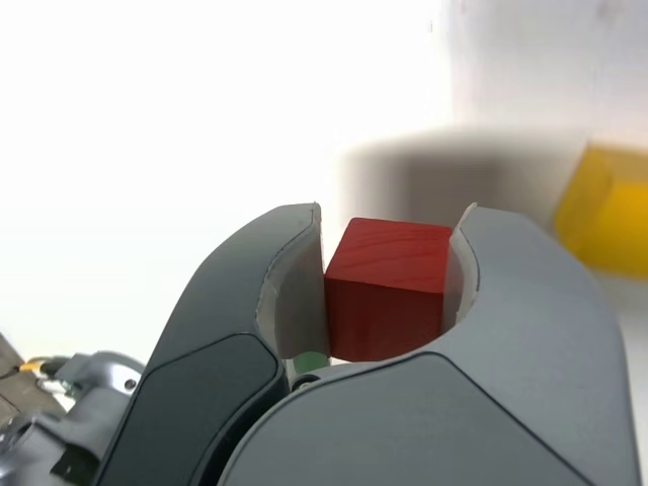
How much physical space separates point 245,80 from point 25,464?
1.143 ft

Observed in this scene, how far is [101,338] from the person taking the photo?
0.387 meters

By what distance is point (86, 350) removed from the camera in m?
0.410

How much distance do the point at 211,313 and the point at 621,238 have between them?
0.153 meters

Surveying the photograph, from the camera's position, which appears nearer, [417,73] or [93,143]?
[417,73]

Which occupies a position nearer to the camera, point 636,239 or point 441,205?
point 636,239

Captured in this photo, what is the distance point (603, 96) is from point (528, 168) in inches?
1.54

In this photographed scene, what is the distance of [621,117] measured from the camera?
16.2 centimetres

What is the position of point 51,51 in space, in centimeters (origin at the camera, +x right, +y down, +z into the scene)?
(-15.3, -10.9, 22.3)

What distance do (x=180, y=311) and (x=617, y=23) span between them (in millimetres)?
181

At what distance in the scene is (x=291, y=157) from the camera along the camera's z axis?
0.216 meters

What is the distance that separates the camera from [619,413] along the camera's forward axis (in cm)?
5.2

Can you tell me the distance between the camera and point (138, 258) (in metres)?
0.302

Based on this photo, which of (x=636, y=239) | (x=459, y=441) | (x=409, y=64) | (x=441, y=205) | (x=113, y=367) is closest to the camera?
(x=459, y=441)

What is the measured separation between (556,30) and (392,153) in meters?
0.082

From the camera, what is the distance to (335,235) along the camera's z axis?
23.8cm

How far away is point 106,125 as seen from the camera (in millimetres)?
240

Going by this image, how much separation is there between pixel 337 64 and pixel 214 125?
78 millimetres

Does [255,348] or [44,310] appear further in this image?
[44,310]

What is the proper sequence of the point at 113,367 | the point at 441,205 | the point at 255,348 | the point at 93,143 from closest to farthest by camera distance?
the point at 255,348 < the point at 441,205 < the point at 93,143 < the point at 113,367

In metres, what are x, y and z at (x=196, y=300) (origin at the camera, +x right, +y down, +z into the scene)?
(-0.026, 0.012, 0.083)

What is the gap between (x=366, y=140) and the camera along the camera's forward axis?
0.199m

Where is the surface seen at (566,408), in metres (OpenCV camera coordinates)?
(0.033, 0.022, 0.053)
